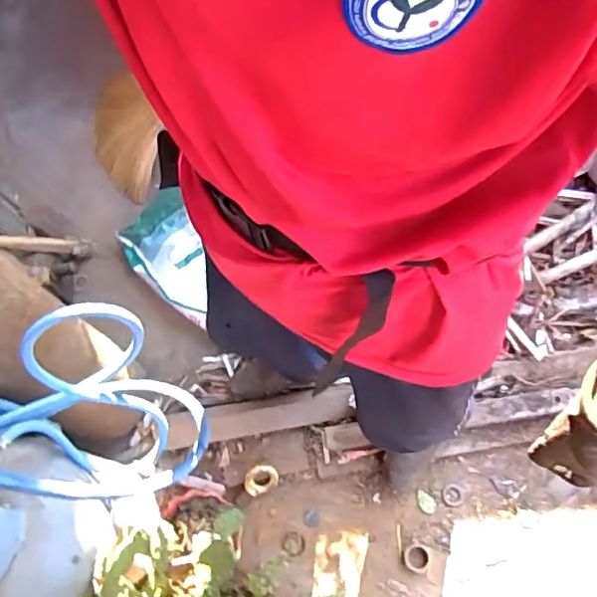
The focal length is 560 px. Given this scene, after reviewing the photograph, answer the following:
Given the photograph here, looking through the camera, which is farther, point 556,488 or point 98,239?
point 98,239

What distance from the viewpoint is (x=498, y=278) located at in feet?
1.548

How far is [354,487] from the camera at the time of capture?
1.299m

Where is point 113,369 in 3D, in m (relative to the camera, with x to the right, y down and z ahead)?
(-0.302, 0.117, 0.916)

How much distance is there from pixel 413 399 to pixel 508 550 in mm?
818

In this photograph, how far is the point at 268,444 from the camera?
1.332 meters

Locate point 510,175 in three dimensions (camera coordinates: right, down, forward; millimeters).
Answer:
(134, -77, 352)

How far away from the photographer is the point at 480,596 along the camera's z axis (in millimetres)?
1196

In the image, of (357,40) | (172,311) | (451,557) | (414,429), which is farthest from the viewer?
(172,311)

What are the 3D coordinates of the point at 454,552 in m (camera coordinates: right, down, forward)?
(0.340, 0.555, 1.222)

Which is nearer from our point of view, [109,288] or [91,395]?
[91,395]

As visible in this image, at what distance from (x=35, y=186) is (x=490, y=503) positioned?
57.42 inches

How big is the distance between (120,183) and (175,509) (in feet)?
3.068

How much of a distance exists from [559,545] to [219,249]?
1.139 meters

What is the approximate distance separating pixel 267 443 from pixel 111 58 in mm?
1253

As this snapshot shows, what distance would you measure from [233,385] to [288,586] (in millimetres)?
461

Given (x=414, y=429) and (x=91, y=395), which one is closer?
(x=414, y=429)

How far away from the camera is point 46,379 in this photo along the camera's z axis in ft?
2.687

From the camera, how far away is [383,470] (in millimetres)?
1286

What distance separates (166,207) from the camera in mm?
1513

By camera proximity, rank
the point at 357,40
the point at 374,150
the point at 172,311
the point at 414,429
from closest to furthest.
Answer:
the point at 357,40
the point at 374,150
the point at 414,429
the point at 172,311

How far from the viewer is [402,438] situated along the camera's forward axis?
2.577ft

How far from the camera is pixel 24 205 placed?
156.0 centimetres
